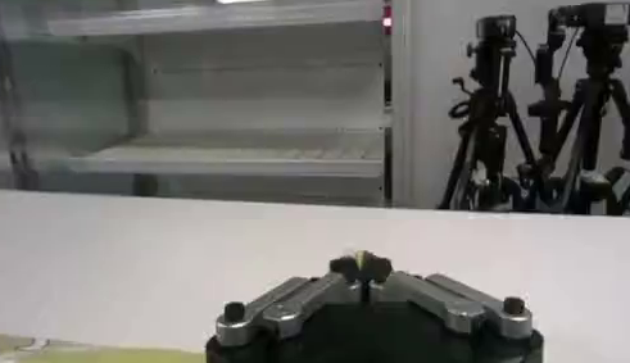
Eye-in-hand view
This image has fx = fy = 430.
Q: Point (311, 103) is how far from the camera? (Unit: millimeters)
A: 1394
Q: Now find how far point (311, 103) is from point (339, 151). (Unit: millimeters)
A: 305
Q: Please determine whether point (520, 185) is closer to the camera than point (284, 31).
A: yep
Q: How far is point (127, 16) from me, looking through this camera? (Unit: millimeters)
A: 1089
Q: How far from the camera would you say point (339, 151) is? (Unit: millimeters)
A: 1158
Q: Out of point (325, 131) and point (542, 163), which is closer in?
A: point (542, 163)
